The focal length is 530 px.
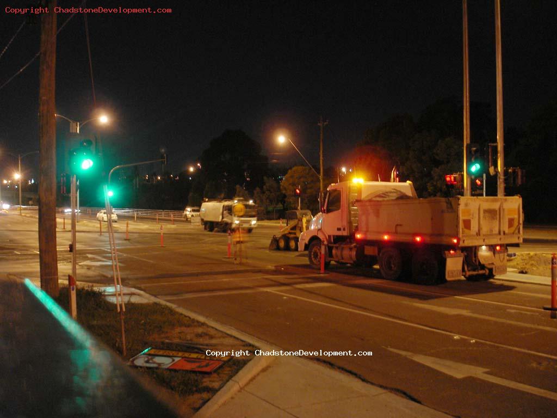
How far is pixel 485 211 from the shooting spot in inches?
550

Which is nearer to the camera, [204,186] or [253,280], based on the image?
[253,280]

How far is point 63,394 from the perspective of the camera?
19.0ft

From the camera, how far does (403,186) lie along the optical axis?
59.5 feet

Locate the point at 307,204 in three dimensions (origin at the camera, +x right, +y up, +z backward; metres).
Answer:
(3.07, 0.43, -56.34)

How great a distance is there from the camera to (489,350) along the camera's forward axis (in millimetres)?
7922

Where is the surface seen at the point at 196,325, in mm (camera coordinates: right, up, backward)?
(-1400, -1987, -9133)

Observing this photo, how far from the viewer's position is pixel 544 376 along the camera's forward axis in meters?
6.62

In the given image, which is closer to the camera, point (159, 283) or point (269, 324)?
point (269, 324)

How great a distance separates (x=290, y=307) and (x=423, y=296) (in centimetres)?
353

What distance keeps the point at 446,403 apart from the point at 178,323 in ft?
16.0

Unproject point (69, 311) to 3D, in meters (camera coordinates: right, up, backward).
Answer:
(-3.97, -1.94, -10.16)

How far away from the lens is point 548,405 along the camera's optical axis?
5660 mm

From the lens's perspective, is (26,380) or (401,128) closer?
(26,380)

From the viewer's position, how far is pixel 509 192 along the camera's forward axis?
53.5 meters

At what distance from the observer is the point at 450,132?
5203 centimetres

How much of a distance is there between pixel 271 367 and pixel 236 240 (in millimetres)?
16164

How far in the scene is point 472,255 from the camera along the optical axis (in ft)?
46.4

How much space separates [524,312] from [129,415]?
334 inches

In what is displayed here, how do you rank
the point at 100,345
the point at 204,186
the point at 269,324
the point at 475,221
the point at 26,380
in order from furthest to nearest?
the point at 204,186 > the point at 475,221 > the point at 269,324 > the point at 100,345 > the point at 26,380

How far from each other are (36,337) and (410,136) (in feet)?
161

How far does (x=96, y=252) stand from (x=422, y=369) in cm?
2097

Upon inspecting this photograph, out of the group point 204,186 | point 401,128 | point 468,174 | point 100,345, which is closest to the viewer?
point 100,345
